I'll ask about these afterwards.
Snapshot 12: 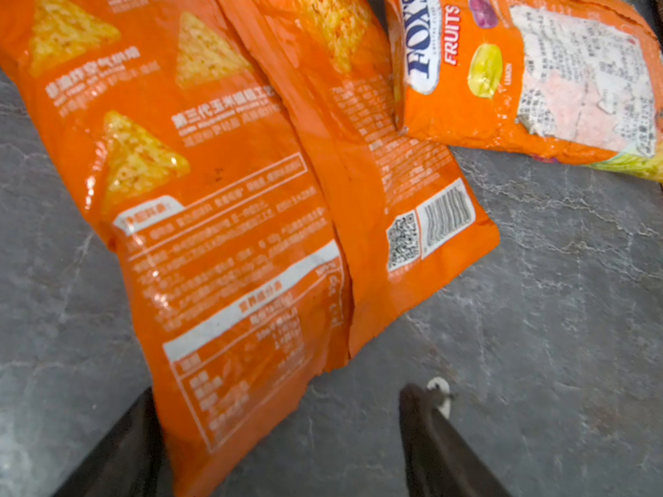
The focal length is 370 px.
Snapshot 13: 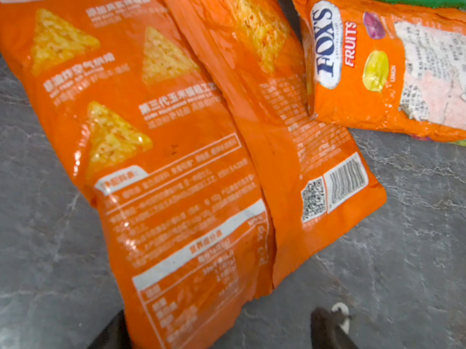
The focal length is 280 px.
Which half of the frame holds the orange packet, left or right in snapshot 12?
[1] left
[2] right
1

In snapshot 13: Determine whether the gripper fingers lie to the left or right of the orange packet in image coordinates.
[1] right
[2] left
1

